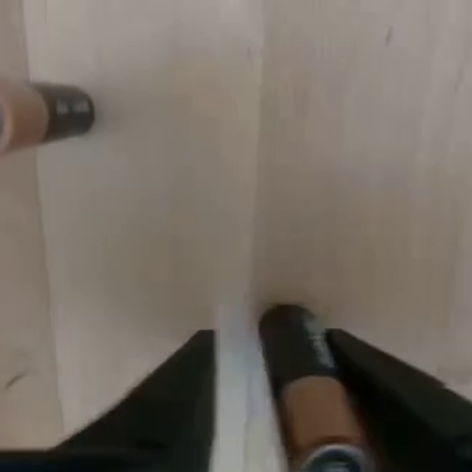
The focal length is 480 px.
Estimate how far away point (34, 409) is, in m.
0.118
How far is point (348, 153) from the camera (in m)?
0.099
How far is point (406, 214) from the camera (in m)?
0.102
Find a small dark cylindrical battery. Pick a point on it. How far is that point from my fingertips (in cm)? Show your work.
Where the fingertips would meet: at (267, 347), depth ≈ 10.9 cm
Small dark cylindrical battery: at (332, 463), depth ≈ 6.5 cm
Forward = object depth - fingertip depth = 6.5 - 10.9 = -4.4 cm
Right of the fingertips ≈ 0.5 cm
Down from the fingertips ≈ 0.9 cm
Total distance = sqrt(forward^2 + right^2 + down^2) = sqrt((-4.4)^2 + 0.5^2 + 0.9^2) = 4.5 cm
